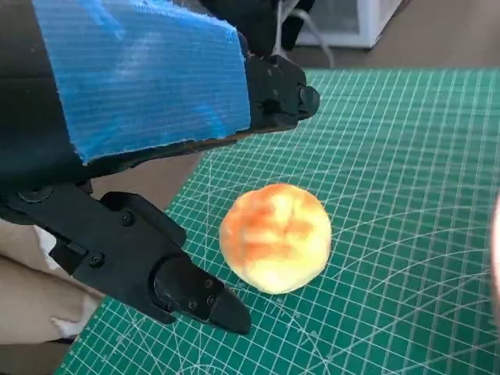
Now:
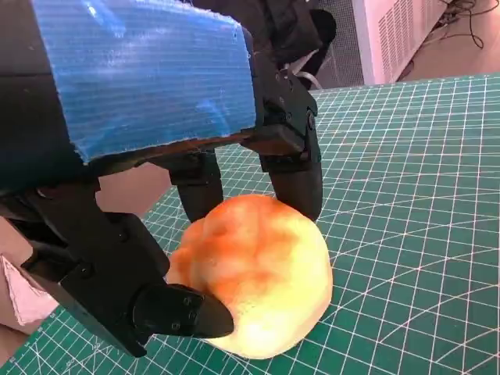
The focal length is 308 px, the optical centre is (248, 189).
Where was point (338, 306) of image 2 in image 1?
[342, 268]
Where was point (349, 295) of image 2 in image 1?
[349, 260]
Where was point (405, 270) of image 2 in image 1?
[388, 243]
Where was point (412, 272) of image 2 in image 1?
[393, 245]
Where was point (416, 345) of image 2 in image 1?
[390, 293]
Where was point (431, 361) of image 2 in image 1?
[399, 302]
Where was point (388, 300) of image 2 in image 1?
[376, 264]
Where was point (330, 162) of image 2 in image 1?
[334, 149]
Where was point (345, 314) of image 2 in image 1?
[347, 273]
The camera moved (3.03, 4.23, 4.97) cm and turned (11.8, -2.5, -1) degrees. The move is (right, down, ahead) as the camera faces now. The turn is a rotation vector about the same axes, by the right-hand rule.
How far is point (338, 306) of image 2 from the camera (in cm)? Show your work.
Match in image 1: (342, 268)
Lens distortion: small
Without the rotation = (342, 268) rotated by (-11.8, 2.5, 1) degrees = (363, 344)
Parallax in y = 344 - 306 = 38 px
Pixels from centre = 344 - 189 = 155 px
Depth = (focal length × move down - pixels from centre × move ahead) / parallax = (308 × 4.23 - 155 × 4.97) / 38 = (1302.84 - 770.35) / 38 = 532.49 / 38 = 14.0 cm
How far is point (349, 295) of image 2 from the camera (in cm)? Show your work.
Match in image 1: (349, 260)
Lens distortion: small
Without the rotation = (349, 260) rotated by (-11.8, 2.5, 1) degrees = (370, 335)
Parallax in y = 335 - 295 = 40 px
Pixels from centre = 335 - 189 = 146 px
Depth = (focal length × move down - pixels from centre × move ahead) / parallax = (308 × 4.23 - 146 × 4.97) / 40 = (1302.84 - 725.62) / 40 = 577.22 / 40 = 14.4 cm
